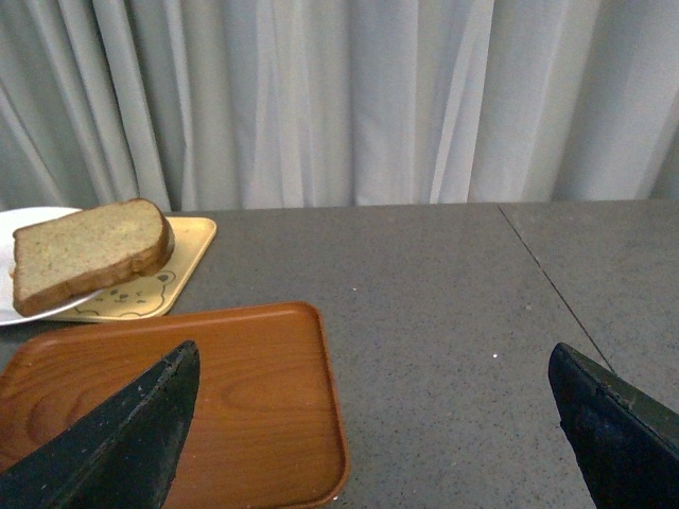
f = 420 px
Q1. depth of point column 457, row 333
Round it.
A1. 45 cm

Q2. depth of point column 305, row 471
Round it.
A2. 32 cm

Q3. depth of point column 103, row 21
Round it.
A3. 53 cm

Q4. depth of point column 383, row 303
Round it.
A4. 49 cm

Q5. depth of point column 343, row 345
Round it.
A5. 43 cm

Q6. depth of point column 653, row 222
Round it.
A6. 65 cm

